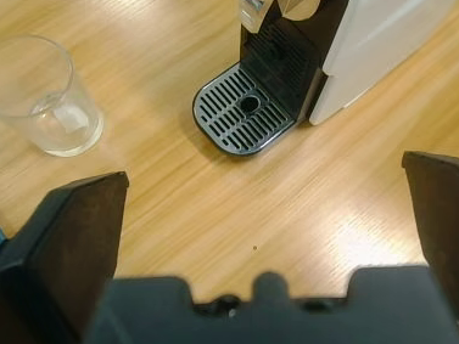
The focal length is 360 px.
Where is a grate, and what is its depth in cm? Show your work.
Position in the image: (235, 112)
Endpoints: (209, 83), (266, 144)
Apparent size = √((266 - 209)² + (144 - 83)²) = 83 px
Real size ≈ 8.2 cm
Distance from the camera = focal length · real size / apparent size = 360 · 8.2 / 83 = 35.6 cm
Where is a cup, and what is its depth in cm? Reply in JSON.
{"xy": [27, 84], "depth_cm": 32.0}
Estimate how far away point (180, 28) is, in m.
0.39
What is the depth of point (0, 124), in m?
0.34
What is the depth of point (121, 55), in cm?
37.5
